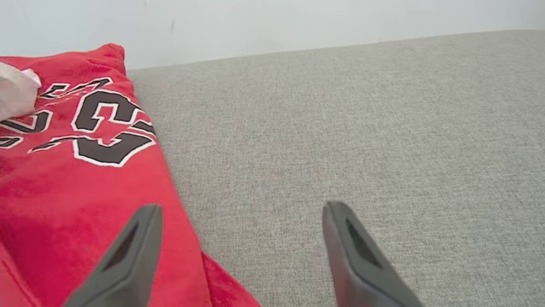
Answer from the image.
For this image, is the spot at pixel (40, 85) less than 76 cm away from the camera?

yes

